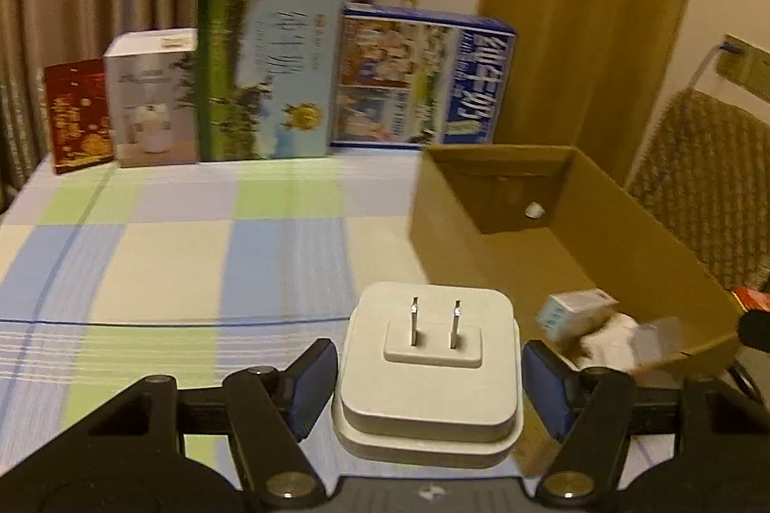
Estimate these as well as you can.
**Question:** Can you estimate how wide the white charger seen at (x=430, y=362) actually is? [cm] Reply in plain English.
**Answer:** The span of the white charger seen at (x=430, y=362) from edge to edge is 5.2 cm.

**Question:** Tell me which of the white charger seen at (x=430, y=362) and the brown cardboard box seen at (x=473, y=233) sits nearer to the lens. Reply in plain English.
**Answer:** Comparing how far the white charger seen at (x=430, y=362) and the brown cardboard box seen at (x=473, y=233) are from the camera, the nearer is the white charger.

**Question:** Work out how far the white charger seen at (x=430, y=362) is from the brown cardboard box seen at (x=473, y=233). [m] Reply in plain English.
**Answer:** In the real scene, the white charger seen at (x=430, y=362) and the brown cardboard box seen at (x=473, y=233) are separated by 0.267 m, point to point.

